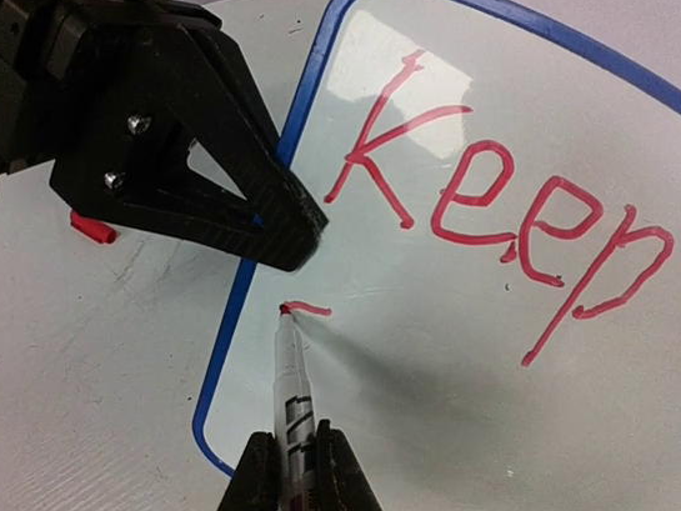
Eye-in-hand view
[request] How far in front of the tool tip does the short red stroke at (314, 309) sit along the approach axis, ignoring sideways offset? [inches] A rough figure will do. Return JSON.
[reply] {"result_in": 2}
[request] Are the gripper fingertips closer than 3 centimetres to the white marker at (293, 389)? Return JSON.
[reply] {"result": true}
